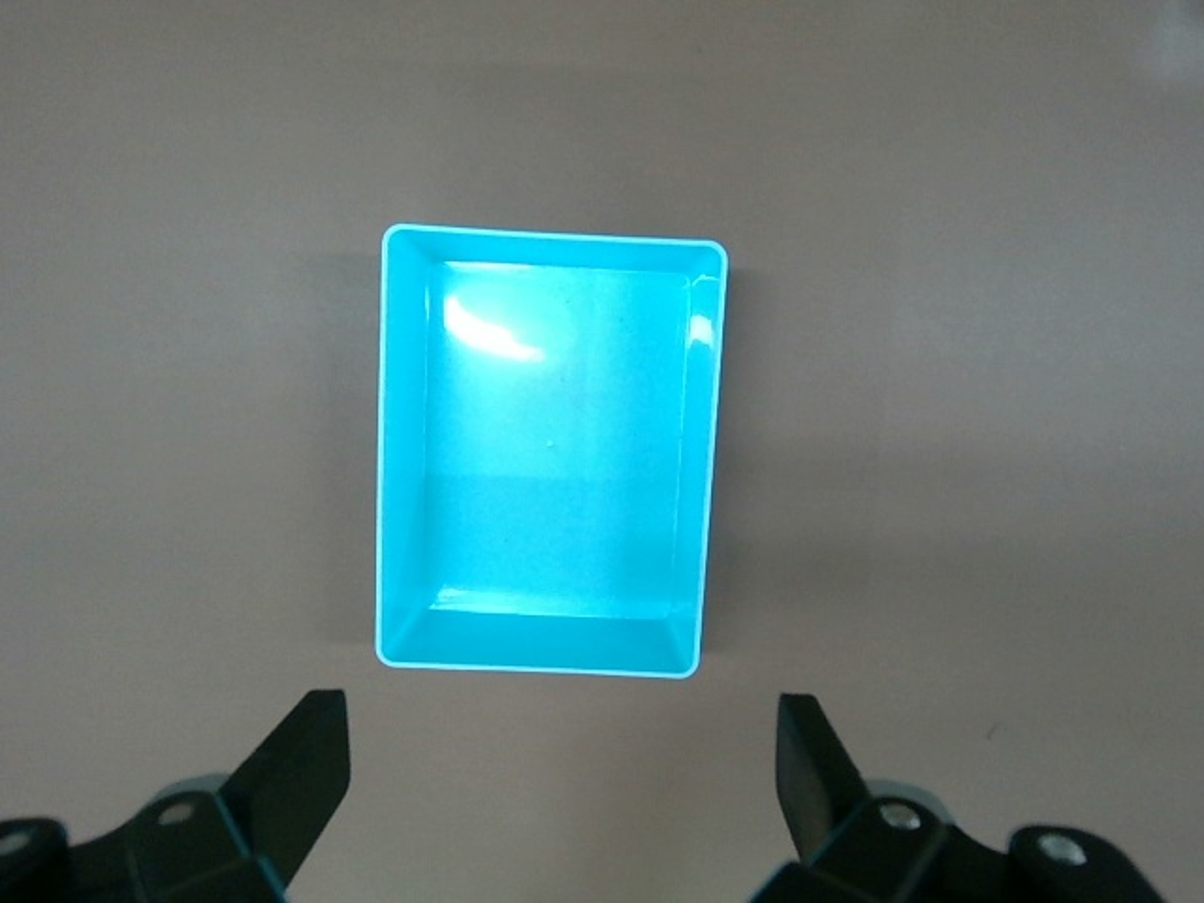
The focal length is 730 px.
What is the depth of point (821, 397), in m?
0.63
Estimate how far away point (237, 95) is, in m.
0.58
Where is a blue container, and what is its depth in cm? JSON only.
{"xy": [550, 362], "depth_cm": 61.8}
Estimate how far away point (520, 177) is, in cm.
60.0
